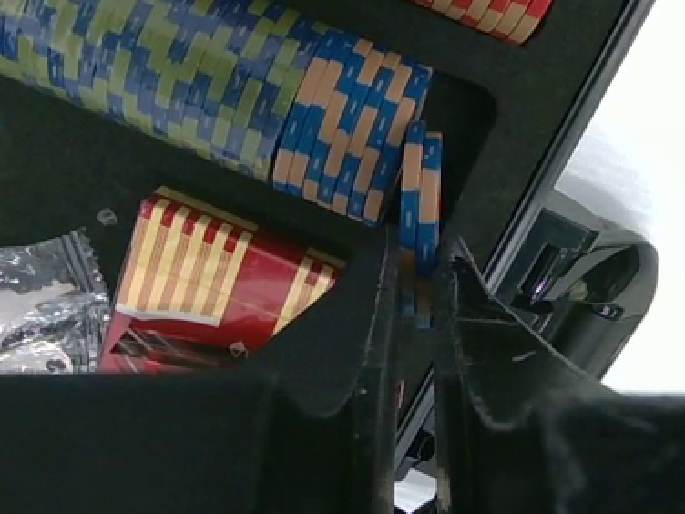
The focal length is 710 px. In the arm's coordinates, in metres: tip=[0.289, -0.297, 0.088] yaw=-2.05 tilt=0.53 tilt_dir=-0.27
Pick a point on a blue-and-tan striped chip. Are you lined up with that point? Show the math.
Blue-and-tan striped chip: at (414, 177)
Spot straight below the gripper: (446, 146)
Error right in the image ≈ 0.002 m
Error up in the image ≈ 0.020 m (measured parallel to the ground, though from here the point appears below the landing spot)
Image right, in the arm's axes = (cos(yaw), sin(yaw)) = (cos(-2.05), sin(-2.05)) = (-0.461, -0.887)
Image up, in the arm's axes = (-sin(yaw), cos(yaw)) = (0.887, -0.461)
Move = error right · image right + error up · image up = 0.002 · (-0.461, -0.887) + 0.020 · (0.887, -0.461) = (0.017, -0.011) m
Goal = tip + move = (0.289, -0.297) + (0.017, -0.011) = (0.306, -0.308) m
Length of the move = √(0.017² + (-0.011)²) = 0.02025 m
Lined up (within 0.02 m)? 0.02025 ≥ 0.02, so no
